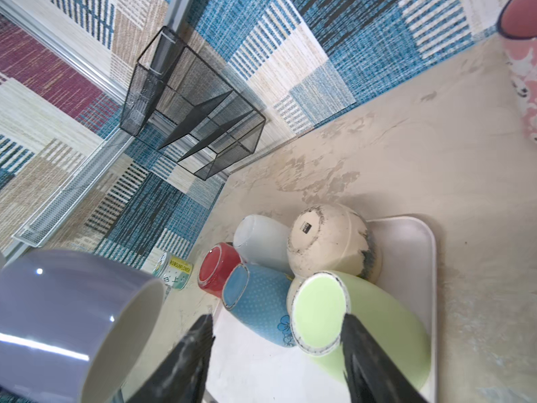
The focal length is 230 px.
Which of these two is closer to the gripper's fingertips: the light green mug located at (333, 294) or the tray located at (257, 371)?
light green mug
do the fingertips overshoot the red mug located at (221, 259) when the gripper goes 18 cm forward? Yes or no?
No
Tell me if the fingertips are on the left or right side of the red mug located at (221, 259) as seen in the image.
right
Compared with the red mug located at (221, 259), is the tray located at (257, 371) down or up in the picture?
down
